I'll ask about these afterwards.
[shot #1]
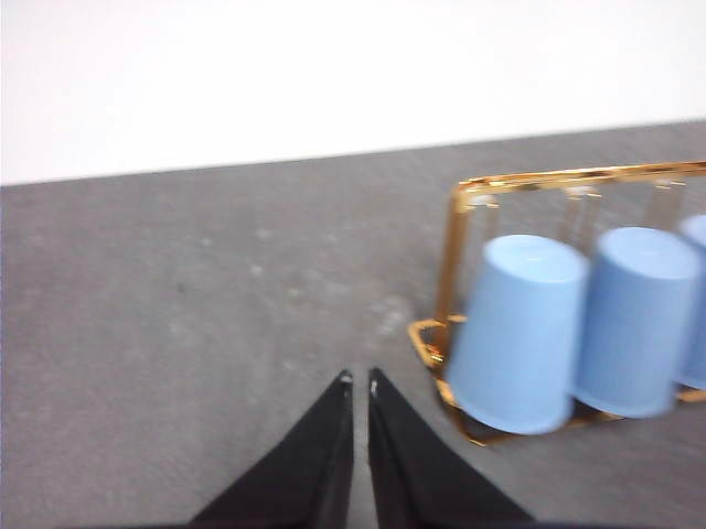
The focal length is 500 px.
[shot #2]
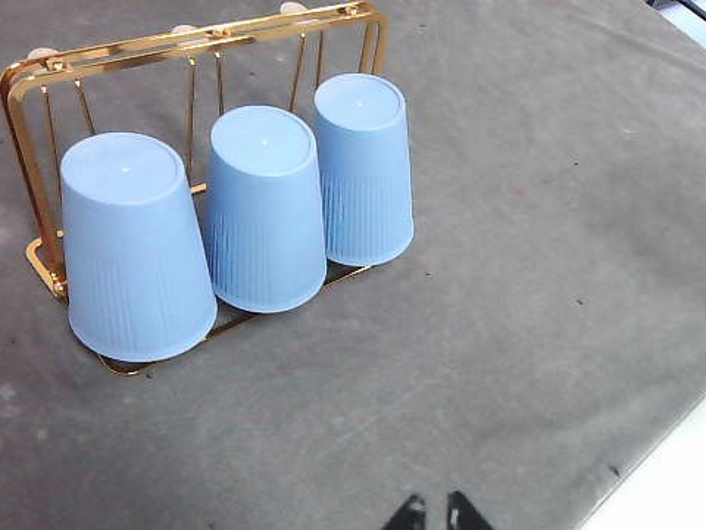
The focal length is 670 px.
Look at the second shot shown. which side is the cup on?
Left.
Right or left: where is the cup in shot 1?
Right.
